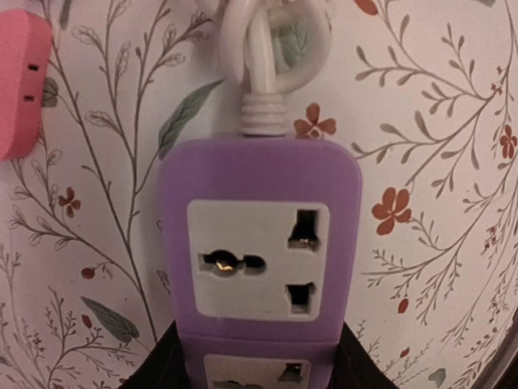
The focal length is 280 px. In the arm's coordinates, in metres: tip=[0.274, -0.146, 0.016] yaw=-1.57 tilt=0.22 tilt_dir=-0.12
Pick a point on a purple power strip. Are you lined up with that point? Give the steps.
Purple power strip: at (259, 243)
Where the gripper would land: (257, 333)
Error right in the picture ≈ 0.000 m
Error up in the picture ≈ 0.044 m
Picture right, in the arm's axes = (cos(yaw), sin(yaw)) = (cos(-1.57), sin(-1.57)) = (0.001, -1.000)
Picture up, in the arm's axes = (-sin(yaw), cos(yaw)) = (1.000, 0.001)
Move = error right × picture right + error up × picture up = 0.000 × (0.001, -1.000) + 0.044 × (1.000, 0.001) = (0.044, 0.000) m
Target = tip + move = (0.274, -0.146) + (0.044, 0.000) = (0.318, -0.146) m
Distance to move = √(0.044² + 0.000²) = 0.044 m
Lined up (within 0.02 m)? 0.044 ≥ 0.02, so no
